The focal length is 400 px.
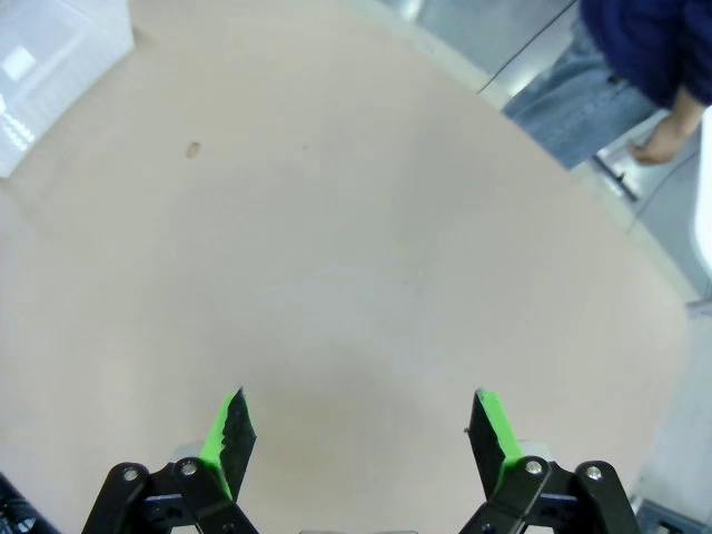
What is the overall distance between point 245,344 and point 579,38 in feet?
2.410

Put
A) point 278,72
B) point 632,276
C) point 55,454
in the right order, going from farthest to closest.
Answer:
point 632,276
point 278,72
point 55,454

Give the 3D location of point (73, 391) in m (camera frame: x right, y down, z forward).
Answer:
(-0.231, 0.088, 0.264)

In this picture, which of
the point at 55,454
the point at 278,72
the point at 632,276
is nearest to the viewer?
the point at 55,454

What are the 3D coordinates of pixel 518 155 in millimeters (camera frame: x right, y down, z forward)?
(166, -131, 380)

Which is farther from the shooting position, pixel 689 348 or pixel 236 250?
pixel 689 348

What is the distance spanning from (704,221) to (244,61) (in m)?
0.699

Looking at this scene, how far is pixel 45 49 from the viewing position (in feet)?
0.981

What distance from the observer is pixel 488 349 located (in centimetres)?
33.9

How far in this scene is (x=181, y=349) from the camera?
0.290 meters

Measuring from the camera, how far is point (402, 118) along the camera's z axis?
0.359 metres

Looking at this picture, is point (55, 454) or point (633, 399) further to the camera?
point (633, 399)

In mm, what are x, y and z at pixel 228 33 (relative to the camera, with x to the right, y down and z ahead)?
(-130, -252, 342)

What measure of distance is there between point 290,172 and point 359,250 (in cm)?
8.8

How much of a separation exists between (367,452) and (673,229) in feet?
6.129

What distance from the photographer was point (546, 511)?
8.5 cm

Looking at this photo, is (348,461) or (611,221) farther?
(611,221)

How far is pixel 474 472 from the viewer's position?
0.319m

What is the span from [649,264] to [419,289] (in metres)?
0.310

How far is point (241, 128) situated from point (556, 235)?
318 mm

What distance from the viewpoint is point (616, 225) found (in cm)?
39.6

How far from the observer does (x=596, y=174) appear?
58.24 inches

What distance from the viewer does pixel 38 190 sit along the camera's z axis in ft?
0.923
